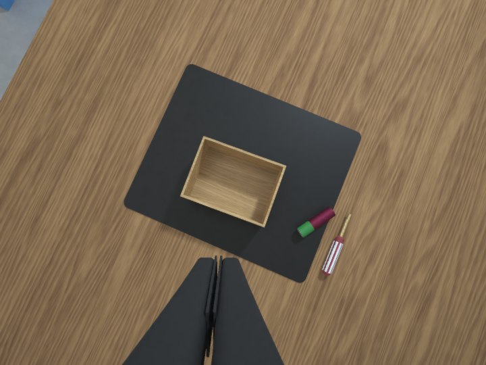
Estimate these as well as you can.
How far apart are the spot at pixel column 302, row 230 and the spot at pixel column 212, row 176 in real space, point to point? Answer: Approximately 17.5 cm
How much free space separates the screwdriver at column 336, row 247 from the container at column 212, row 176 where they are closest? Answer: Approximately 11.8 cm
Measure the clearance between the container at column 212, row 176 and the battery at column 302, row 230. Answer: Approximately 5.5 cm
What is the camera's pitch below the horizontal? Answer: Approximately 84 degrees
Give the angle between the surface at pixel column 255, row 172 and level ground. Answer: Approximately 0 degrees
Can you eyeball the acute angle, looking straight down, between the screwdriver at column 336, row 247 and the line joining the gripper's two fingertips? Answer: Approximately 67 degrees
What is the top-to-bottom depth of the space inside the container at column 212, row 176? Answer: Approximately 5.4 cm
